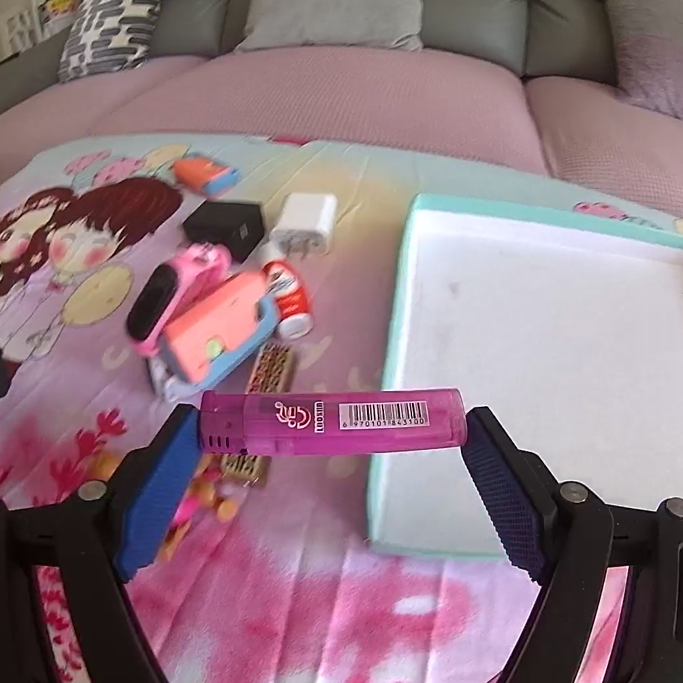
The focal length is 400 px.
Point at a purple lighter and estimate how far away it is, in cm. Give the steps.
Pixel: (333, 422)
Edges: (332, 393), (332, 455)
Size in pixels = 455 - 393 = 62 px
Actual size ≈ 1.8 cm
Distance = focal length * actual size / size in pixels = 400 * 1.8 / 62 = 11.6 cm
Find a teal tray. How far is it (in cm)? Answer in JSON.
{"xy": [390, 356], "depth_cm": 19.1}
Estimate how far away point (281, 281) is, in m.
0.252
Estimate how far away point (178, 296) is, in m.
0.183
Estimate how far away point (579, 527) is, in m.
0.058
